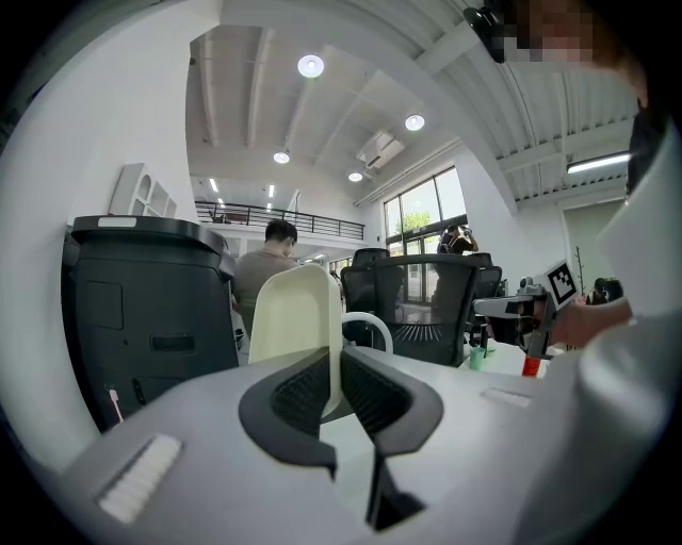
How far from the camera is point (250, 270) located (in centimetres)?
77.3

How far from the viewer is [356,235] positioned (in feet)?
23.408

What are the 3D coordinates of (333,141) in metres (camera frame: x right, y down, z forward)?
(-0.135, -4.325, 4.577)

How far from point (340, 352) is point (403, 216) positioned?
21.312ft

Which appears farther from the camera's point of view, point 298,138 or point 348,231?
point 348,231

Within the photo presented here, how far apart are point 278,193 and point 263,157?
59.15 inches

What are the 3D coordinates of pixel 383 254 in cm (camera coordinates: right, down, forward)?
(36.9, -11.1, 125.5)

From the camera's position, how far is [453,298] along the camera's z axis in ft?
2.082

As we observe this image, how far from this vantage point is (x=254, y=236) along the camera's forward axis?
16.566 ft

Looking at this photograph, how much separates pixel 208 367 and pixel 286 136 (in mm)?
6463

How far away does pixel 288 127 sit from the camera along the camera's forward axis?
4.126 meters

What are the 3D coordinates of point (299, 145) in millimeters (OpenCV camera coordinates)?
(-1310, -4383, 4783)

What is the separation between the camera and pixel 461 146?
10.775 feet

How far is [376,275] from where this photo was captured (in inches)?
27.24

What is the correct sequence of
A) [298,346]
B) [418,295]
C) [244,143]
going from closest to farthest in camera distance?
[298,346], [418,295], [244,143]

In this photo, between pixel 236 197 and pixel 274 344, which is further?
pixel 236 197

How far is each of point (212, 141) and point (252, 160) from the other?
60.53 inches

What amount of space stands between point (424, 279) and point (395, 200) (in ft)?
20.993

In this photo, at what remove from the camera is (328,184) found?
6304mm

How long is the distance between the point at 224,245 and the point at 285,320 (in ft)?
1.685

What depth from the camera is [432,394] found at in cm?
5.0

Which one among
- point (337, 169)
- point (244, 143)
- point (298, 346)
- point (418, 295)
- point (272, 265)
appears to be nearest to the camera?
point (298, 346)

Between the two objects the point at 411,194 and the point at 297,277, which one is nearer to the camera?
the point at 297,277
